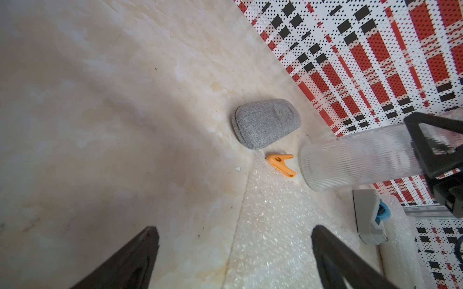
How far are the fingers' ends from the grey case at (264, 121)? 14.5 cm
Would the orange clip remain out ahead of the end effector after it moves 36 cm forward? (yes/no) no
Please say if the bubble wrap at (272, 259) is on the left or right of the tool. right
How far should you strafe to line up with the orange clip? 6.5 cm right
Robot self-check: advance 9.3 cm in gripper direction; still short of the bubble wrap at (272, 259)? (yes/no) no
